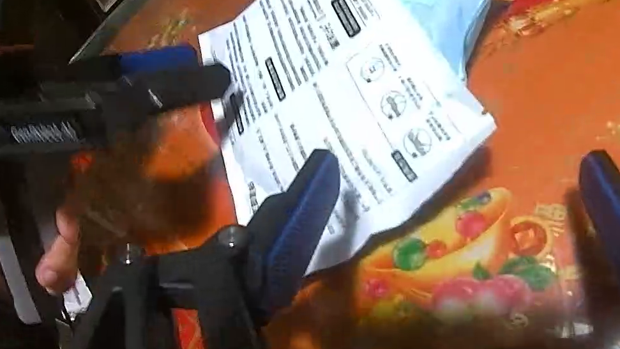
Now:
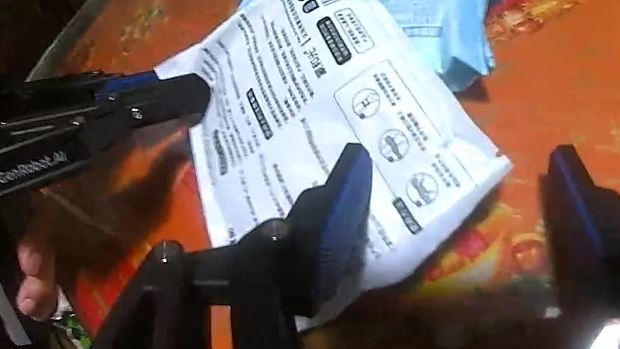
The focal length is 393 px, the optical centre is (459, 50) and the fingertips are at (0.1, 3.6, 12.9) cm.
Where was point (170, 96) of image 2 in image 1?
[192, 80]
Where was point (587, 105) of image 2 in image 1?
[585, 101]
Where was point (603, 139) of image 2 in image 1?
[599, 131]
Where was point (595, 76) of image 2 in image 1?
[593, 74]
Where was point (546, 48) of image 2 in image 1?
[548, 50]
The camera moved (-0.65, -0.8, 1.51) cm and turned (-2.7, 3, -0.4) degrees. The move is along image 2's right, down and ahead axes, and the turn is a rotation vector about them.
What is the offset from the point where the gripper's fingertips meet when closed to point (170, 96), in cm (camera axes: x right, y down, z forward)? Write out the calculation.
Match in image 1: (192, 80)
Lens distortion: too large to triangulate
Depth by eye ~ 14.0 cm
Right of the camera ~ -12.9 cm
Down from the camera ~ 2.1 cm
From the fingertips = (right, down, depth) - fingertips = (-12.9, 2.1, 14.0) - (0.1, 3.6, 12.9) = (-13.0, -1.5, 1.1) cm
Would the fingertips close on that exact spot? no
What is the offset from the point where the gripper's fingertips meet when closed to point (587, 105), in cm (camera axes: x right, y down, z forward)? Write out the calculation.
Match in image 1: (585, 101)
Lens distortion: small
With the camera's turn undone = (585, 101) rotated by (2.7, -3, 0.4) degrees = (562, 82)
Parallax in x = 562 - 587 = -25 px
Pixels from centre = 562 - 459 = 103 px
Depth = (focal length * move right - pixels from centre * move ahead) / parallax = (393 * (-0.65) - 103 * 1.51) / (-25) = (-255.45 - 155.53) / (-25) = -410.98 / (-25) = 16.4 cm
Right of the camera ~ 5.6 cm
Down from the camera ~ 2.4 cm
From the fingertips = (right, down, depth) - fingertips = (5.6, 2.4, 16.4) - (0.1, 3.6, 12.9) = (5.5, -1.2, 3.5) cm
Would the fingertips close on that exact spot? no
